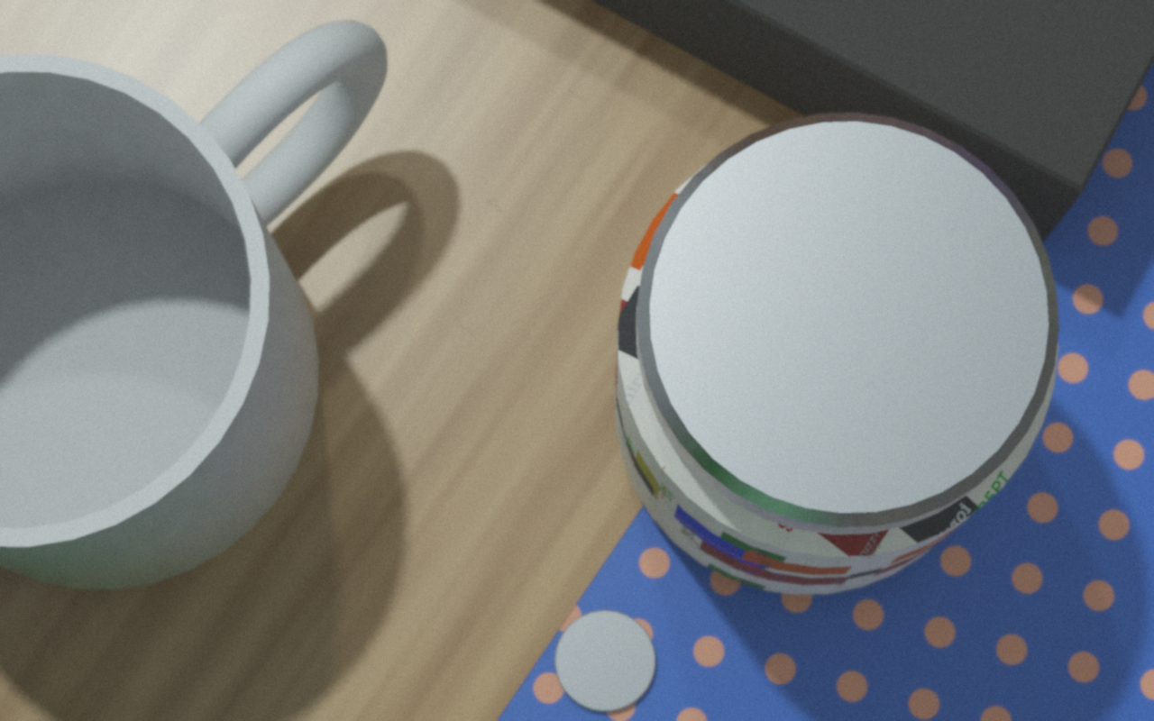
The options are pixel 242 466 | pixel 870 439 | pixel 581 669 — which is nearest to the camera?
pixel 870 439

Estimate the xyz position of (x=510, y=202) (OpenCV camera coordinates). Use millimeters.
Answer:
(-13, -31, 534)

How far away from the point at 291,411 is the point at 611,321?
6.9 cm

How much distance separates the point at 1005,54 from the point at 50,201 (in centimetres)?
18.4

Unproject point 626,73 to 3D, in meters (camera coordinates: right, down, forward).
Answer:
(0.010, -0.056, 0.538)

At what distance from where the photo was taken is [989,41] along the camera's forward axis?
49.1cm

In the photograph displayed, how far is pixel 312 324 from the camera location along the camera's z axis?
528 mm

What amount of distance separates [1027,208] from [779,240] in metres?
0.098

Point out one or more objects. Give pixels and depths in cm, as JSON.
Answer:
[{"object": "coin", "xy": [605, 661], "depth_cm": 51.7}]

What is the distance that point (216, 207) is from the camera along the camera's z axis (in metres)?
0.524

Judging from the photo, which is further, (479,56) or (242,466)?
(479,56)

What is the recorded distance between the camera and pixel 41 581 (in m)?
0.521

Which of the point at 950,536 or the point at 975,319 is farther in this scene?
the point at 950,536

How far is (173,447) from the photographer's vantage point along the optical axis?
522 mm

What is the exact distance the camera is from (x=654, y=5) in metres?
0.520

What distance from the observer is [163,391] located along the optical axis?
524mm

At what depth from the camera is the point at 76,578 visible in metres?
0.498
